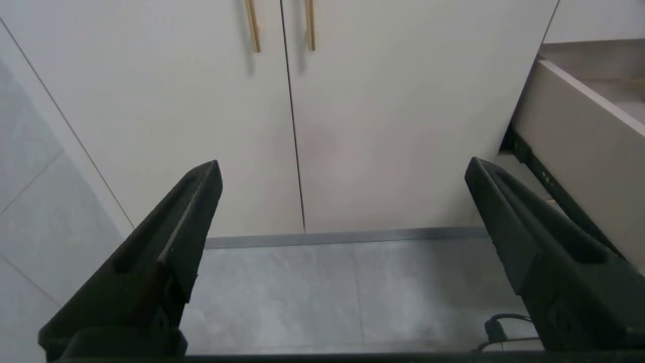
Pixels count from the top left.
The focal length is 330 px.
depth reading for the cabinet doors @ (x=297, y=101) = 57 centimeters.
Euclidean the point at (x=96, y=155)–the cabinet doors @ (x=297, y=101) = 41 centimeters.
the point at (x=438, y=98)-the point at (x=337, y=239) closer to camera = The point at (x=438, y=98).
the point at (x=365, y=44) camera depth = 51 centimeters.
